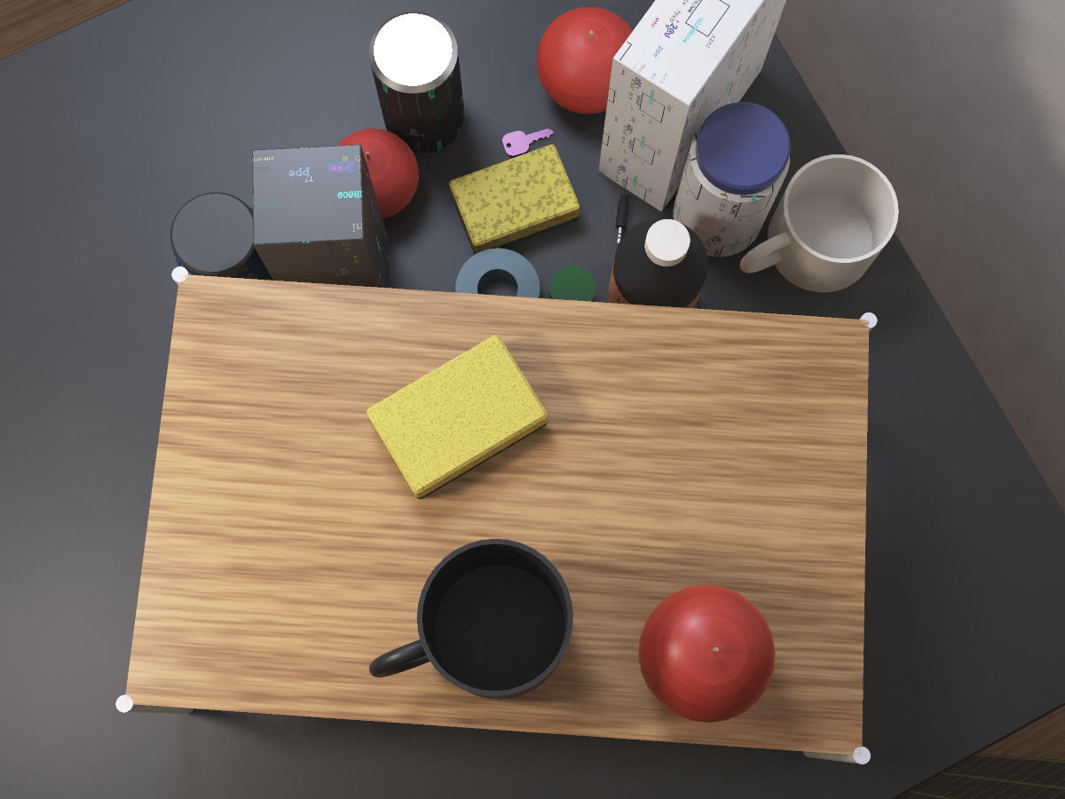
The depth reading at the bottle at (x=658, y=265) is ninety-nine centimetres.
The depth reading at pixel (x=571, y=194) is one hundred thirteen centimetres.
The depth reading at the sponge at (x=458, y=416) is ninety-one centimetres.
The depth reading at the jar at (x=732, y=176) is one hundred centimetres.
